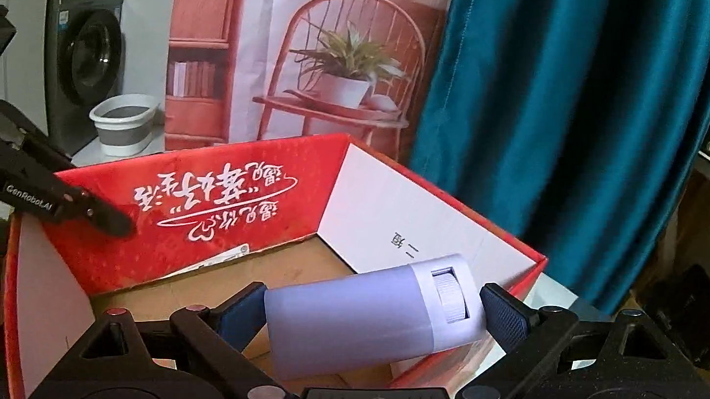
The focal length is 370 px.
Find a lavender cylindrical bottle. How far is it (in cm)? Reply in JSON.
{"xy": [371, 320], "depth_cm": 11.8}
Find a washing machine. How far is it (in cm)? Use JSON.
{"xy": [82, 55], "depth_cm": 131.1}
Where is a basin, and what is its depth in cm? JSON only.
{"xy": [125, 124], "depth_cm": 135.1}
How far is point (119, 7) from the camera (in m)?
1.452
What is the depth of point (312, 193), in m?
0.371
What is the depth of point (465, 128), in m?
0.536
